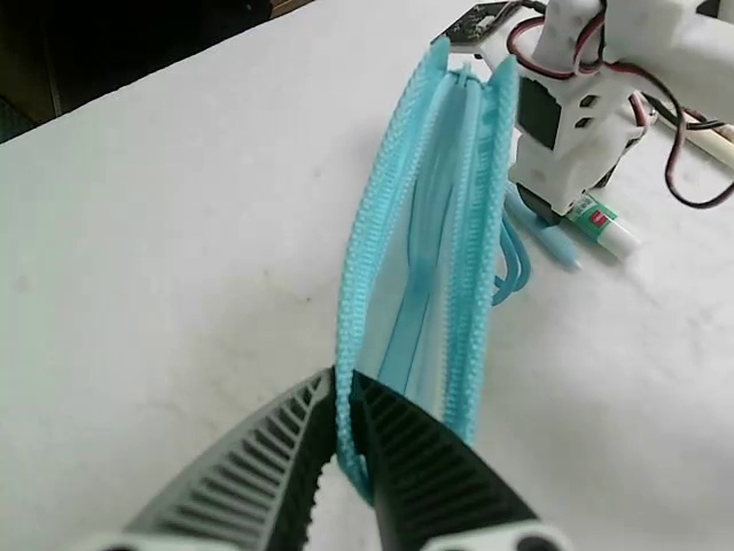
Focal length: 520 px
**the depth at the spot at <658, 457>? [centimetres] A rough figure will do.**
27 cm.

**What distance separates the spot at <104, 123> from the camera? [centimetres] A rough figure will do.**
37 cm.

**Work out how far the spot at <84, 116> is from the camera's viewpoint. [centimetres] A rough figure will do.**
37 cm.

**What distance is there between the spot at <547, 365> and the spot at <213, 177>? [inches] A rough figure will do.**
9 in.

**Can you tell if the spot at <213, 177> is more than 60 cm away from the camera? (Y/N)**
N.

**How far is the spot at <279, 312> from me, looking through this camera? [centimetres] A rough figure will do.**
32 cm.

